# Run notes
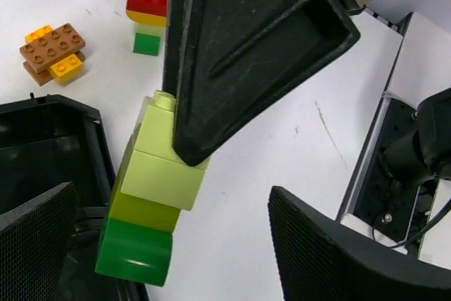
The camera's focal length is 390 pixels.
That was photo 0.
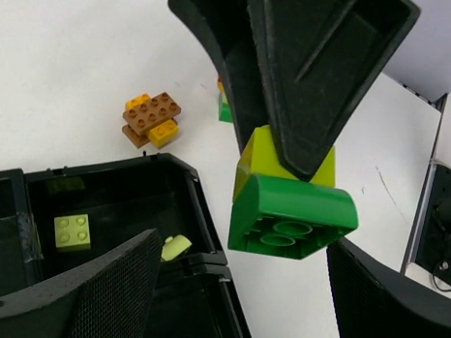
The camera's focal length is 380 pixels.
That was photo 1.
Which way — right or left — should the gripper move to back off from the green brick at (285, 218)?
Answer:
left
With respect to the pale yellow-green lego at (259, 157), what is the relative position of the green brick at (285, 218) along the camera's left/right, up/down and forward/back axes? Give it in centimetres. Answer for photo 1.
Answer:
right by 0.8, down by 2.0 and back by 1.6
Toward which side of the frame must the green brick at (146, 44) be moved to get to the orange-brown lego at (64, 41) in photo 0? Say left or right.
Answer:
left
